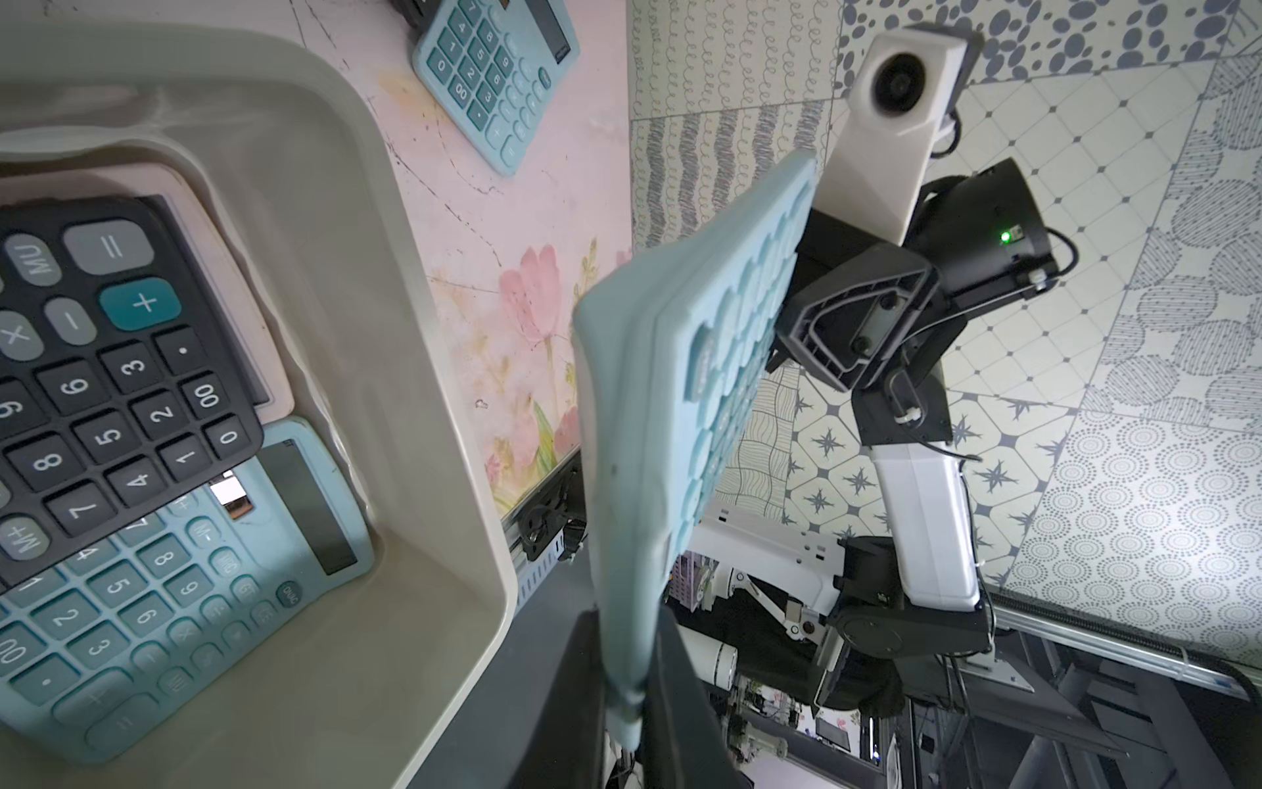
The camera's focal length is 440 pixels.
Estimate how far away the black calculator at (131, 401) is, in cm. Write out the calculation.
Physical size ≈ 12.7 cm
Edges: (131, 198), (131, 521)
Size in pixels = 521 - 198 = 323 px
Distance = focal length · physical size / size in pixels = 440 · 12.7 / 323 = 17.3 cm
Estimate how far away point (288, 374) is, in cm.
24.6
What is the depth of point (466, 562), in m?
0.29
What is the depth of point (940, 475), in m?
0.34
